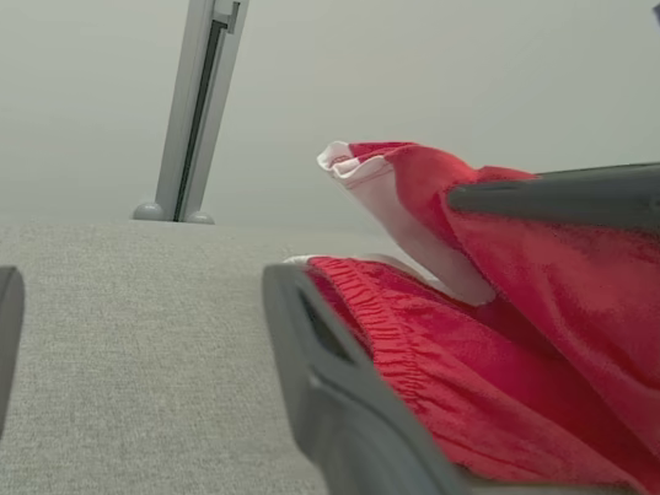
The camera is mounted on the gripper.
camera distance: the garment @ [513, 362] less than the spot at pixel [91, 183]? Return a boolean.
Answer: true
Is the spot at pixel [525, 272] set back farther from the camera than the spot at pixel [579, 100]? Return a boolean.
Answer: false
What's the range from the camera to the spot at pixel [353, 31] (inches)?
Answer: 30.1 in
Need depth of the spot at pixel [74, 124] from the camera. Measure in inches.
Answer: 27.2 in
Estimate the distance from the camera to the spot at pixel [333, 73]. Measure in inches.
Answer: 30.8 in
